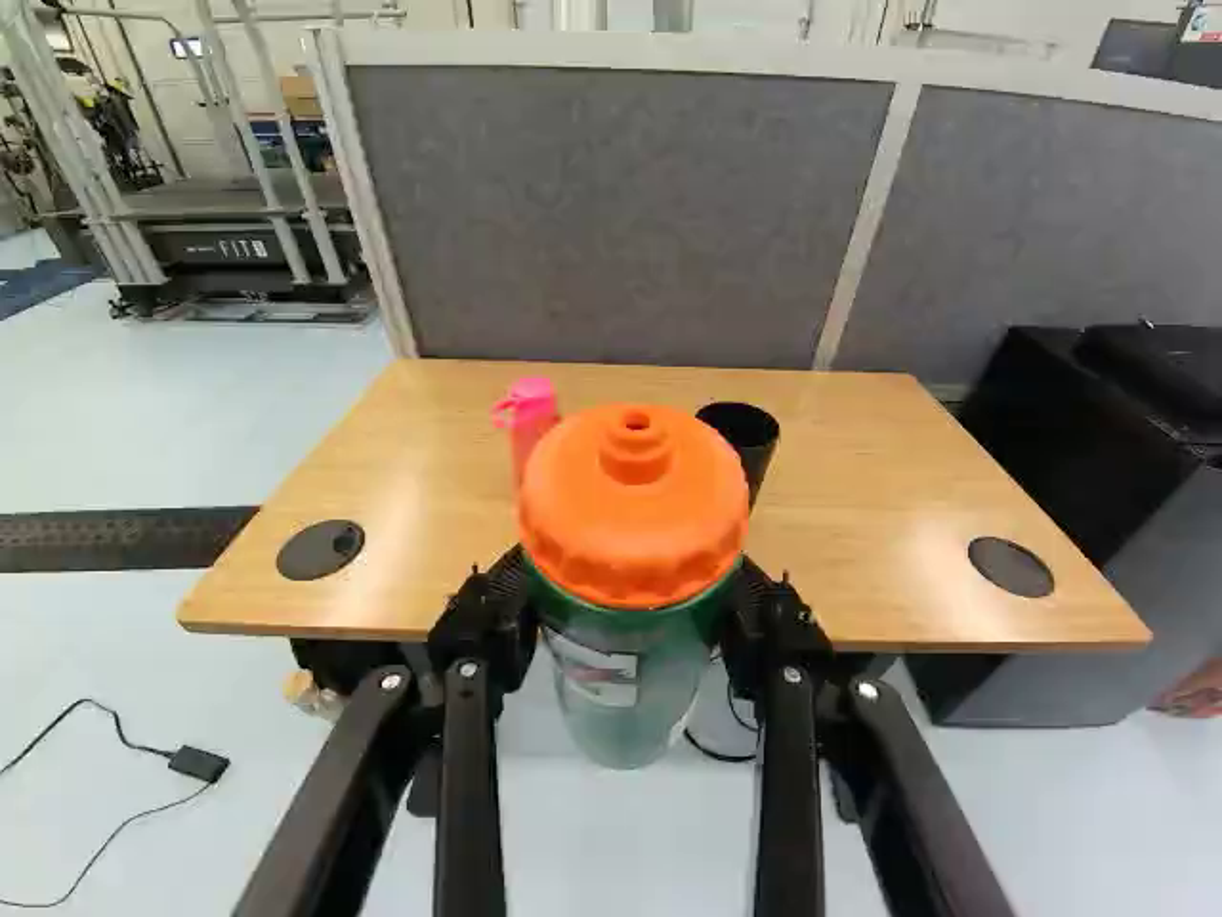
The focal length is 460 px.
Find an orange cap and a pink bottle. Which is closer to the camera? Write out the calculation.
Orange cap: at (634, 488), depth ≈ 12.0 cm
Pink bottle: at (527, 411), depth ≈ 49.1 cm
Depths: 12.0 < 49.1
Closer to the camera: orange cap
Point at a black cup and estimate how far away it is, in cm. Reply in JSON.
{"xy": [749, 428], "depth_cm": 51.1}
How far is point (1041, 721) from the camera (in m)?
1.007
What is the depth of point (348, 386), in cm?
219.4
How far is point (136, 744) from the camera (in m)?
0.973
